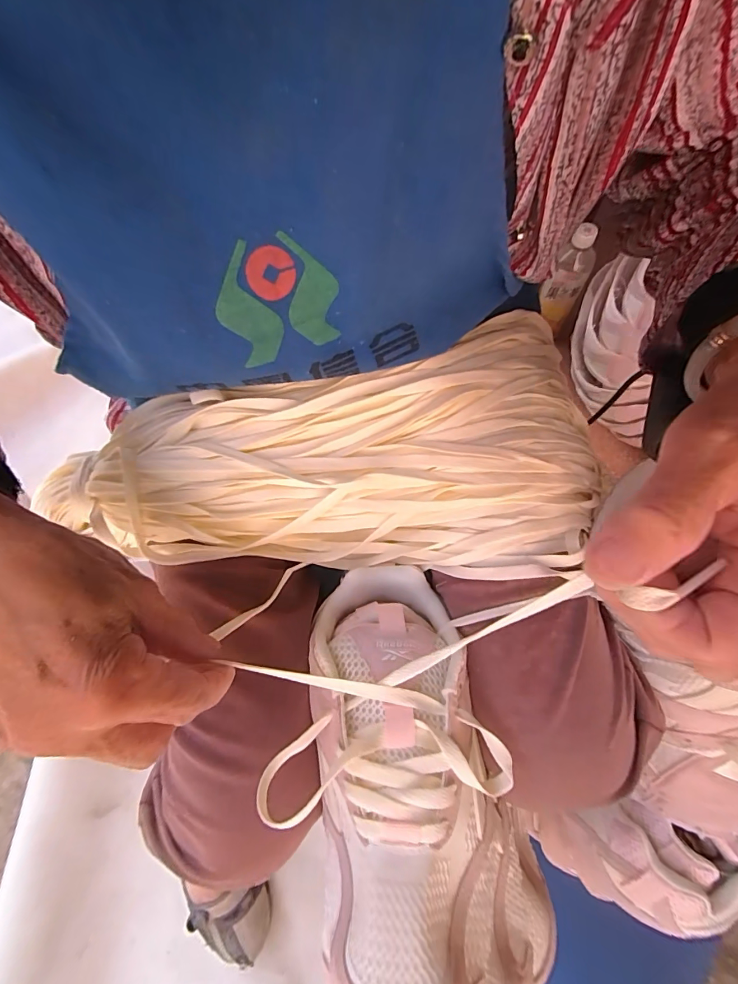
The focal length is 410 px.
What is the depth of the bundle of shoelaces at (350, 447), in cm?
29.0
